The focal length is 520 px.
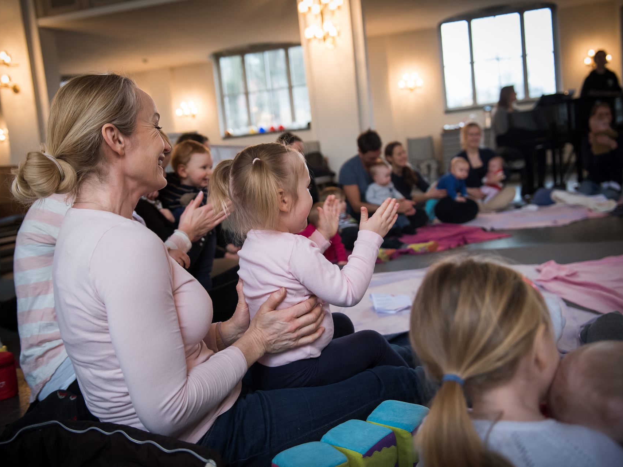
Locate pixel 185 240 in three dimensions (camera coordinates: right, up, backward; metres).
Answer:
(-0.45, -0.03, -1.85)

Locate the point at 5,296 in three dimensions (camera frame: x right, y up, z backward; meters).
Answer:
(-2.62, -0.54, -4.43)

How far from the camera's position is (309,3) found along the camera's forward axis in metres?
6.68

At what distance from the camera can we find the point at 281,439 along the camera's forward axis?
116 centimetres

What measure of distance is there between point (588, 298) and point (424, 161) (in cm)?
957

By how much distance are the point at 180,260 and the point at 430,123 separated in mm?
11297

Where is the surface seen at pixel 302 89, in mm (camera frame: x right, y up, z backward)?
(-239, 3625, -13099)

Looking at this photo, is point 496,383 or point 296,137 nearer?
point 496,383

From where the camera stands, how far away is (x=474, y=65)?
39.3 ft

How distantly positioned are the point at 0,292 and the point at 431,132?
9872 mm

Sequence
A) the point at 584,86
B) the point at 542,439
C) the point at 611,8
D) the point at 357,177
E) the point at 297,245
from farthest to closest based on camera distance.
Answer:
the point at 611,8 > the point at 584,86 > the point at 357,177 > the point at 297,245 > the point at 542,439

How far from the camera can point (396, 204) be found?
147 cm

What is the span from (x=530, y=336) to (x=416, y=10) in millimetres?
10829

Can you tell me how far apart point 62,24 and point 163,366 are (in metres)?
9.18

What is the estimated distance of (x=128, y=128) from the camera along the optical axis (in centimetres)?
111

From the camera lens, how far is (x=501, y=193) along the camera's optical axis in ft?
20.2

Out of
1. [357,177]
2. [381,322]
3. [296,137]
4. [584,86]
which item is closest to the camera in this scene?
[381,322]

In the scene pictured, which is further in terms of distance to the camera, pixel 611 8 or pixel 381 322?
pixel 611 8

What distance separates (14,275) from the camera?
5.19 feet

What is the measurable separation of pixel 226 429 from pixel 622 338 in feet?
4.36

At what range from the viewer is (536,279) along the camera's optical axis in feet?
9.40

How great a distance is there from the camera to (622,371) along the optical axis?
0.87 meters

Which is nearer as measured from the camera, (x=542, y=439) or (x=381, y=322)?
(x=542, y=439)
